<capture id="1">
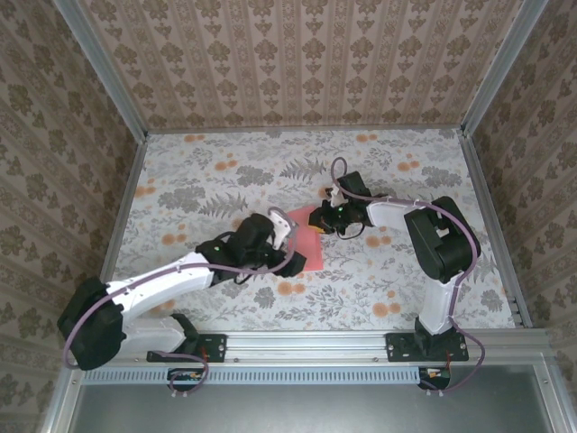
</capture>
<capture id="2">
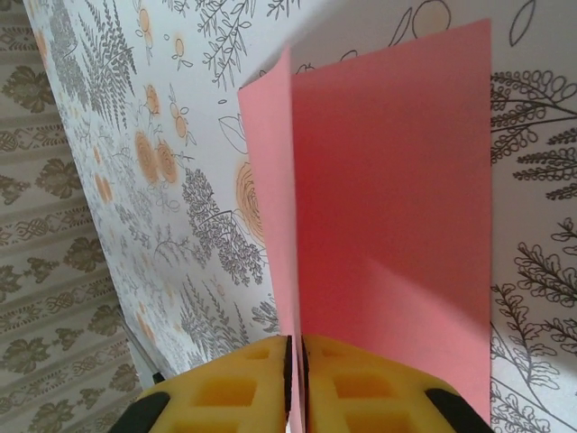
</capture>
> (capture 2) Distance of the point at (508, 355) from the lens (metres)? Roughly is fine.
0.09 m.
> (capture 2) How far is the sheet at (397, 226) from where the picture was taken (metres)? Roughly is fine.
0.10 m.
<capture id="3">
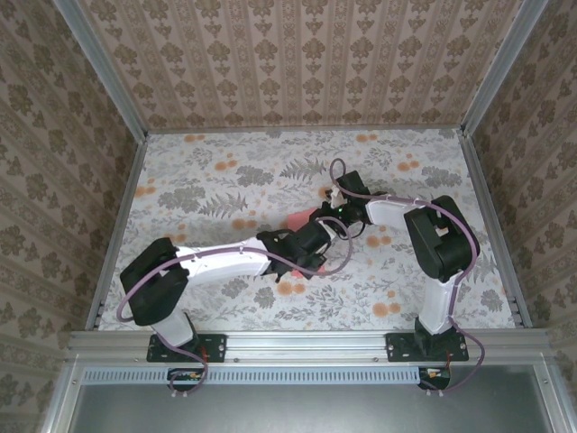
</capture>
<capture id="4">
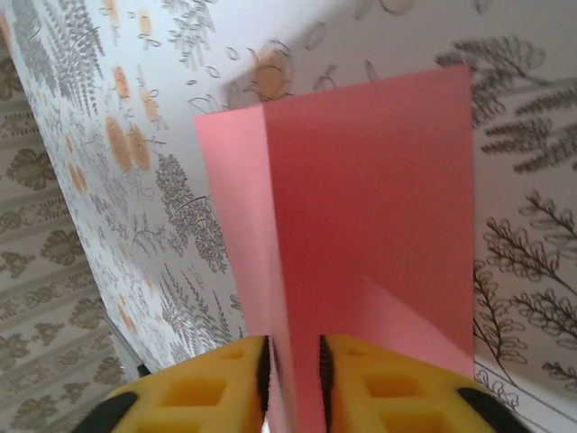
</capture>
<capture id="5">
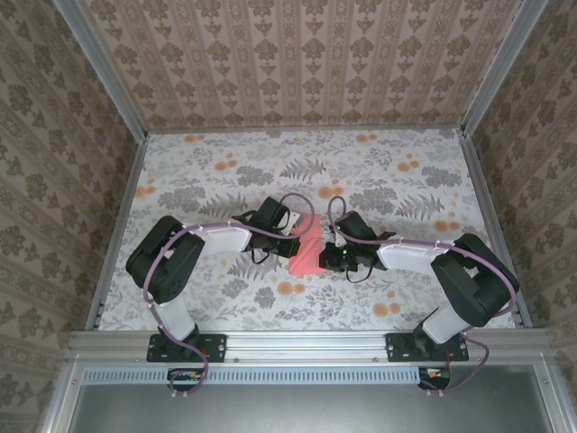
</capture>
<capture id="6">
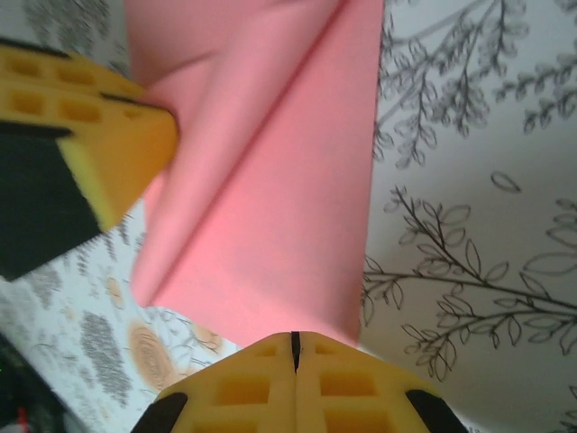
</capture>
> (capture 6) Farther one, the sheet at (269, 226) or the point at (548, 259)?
The sheet at (269, 226).
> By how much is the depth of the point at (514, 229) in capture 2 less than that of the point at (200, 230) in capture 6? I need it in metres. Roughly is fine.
0.05 m.
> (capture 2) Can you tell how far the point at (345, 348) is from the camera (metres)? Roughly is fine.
0.08 m.
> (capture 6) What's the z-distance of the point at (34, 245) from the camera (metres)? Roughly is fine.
0.10 m.
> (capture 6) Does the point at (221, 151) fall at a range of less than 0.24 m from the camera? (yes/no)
Yes.
